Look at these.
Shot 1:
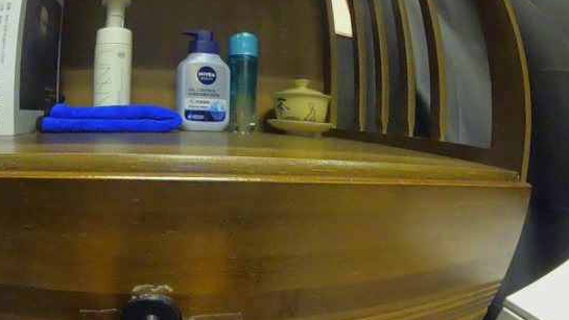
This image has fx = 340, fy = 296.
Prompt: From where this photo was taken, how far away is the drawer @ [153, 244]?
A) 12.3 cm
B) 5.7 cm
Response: A) 12.3 cm

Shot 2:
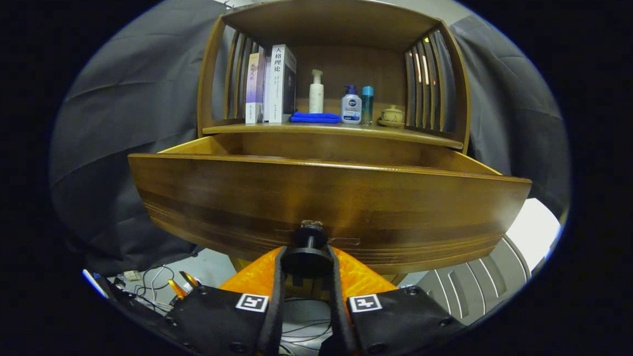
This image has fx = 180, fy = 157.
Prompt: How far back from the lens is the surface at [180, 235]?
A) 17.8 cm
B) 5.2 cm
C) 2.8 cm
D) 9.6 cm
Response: A) 17.8 cm

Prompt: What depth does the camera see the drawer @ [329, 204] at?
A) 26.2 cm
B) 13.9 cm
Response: B) 13.9 cm

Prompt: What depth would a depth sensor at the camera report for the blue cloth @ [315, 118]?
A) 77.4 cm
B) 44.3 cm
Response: B) 44.3 cm

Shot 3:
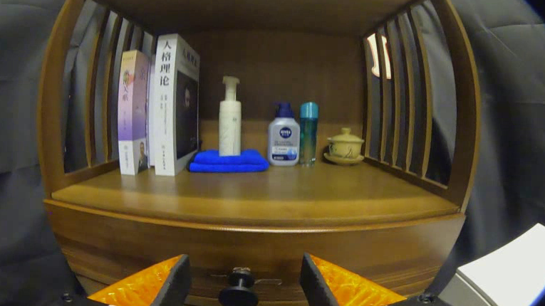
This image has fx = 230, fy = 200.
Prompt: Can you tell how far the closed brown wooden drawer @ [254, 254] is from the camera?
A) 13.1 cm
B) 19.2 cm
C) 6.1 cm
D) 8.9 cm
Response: B) 19.2 cm

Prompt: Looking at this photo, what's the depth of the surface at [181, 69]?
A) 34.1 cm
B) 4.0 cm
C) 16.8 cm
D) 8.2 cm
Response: A) 34.1 cm

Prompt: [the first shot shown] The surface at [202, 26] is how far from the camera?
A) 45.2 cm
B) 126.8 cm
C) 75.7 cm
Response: A) 45.2 cm

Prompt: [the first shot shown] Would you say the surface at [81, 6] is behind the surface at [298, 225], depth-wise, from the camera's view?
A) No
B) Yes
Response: B) Yes

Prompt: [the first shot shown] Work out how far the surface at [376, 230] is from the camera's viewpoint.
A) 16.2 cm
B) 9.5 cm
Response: A) 16.2 cm

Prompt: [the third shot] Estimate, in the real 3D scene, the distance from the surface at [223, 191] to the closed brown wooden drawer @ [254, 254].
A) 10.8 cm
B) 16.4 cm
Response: A) 10.8 cm

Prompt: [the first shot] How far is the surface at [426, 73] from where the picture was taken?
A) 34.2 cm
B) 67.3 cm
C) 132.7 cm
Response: A) 34.2 cm

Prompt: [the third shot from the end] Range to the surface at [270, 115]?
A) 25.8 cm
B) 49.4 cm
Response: B) 49.4 cm

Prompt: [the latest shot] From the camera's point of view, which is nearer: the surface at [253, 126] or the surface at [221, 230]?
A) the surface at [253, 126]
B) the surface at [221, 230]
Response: B) the surface at [221, 230]

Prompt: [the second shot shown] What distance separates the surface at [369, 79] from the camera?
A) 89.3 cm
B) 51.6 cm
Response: B) 51.6 cm

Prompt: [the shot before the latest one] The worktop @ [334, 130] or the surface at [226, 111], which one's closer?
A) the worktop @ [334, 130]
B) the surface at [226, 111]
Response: A) the worktop @ [334, 130]

